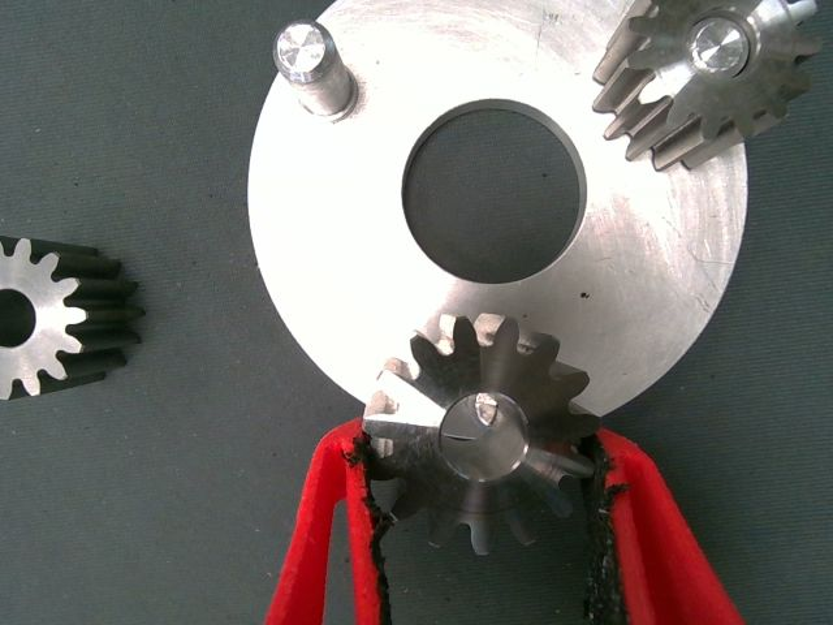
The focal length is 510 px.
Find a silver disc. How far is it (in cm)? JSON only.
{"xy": [634, 287], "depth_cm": 13.7}
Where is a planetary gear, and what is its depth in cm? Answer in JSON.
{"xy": [65, 311], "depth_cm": 12.6}
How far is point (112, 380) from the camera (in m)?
0.151
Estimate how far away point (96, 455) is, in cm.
15.2
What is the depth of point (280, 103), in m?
0.139
